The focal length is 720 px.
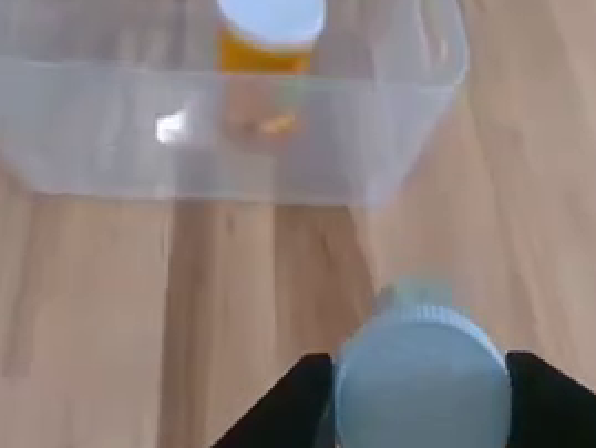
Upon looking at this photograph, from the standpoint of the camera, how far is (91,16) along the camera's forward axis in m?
0.376

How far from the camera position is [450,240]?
0.326 m

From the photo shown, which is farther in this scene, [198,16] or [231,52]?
[198,16]

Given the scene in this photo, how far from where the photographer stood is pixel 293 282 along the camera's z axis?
0.303 m

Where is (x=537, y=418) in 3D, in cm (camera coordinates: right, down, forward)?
(2.9, 2.3, 8.3)

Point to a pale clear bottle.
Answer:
(417,398)

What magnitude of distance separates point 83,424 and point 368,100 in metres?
0.159

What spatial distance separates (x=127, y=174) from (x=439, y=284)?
0.463ft

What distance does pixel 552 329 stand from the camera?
0.305 m

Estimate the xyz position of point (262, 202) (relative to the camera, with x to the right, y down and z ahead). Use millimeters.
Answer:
(-15, -9, 325)

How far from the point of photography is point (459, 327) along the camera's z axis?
0.309 ft

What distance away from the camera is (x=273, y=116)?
0.923 ft

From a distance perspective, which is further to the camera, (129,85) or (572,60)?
(572,60)

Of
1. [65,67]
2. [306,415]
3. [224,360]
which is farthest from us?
[224,360]

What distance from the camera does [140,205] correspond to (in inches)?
12.47

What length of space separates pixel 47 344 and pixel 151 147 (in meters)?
0.086

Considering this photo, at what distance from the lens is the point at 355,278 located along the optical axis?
308 mm

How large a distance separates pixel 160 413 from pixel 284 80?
0.425ft
